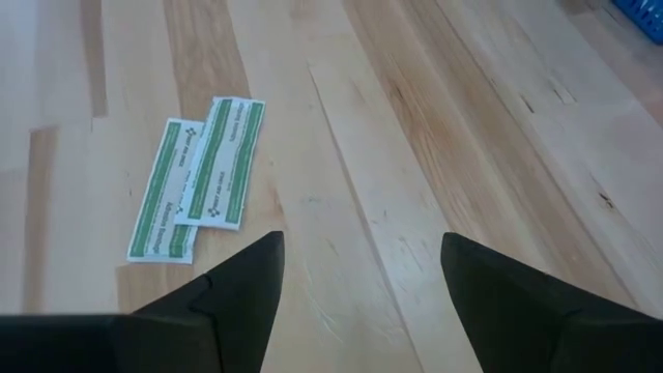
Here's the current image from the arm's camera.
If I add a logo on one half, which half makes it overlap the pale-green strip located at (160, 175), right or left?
left
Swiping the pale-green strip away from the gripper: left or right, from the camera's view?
left
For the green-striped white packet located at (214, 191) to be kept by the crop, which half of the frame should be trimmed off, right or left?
right
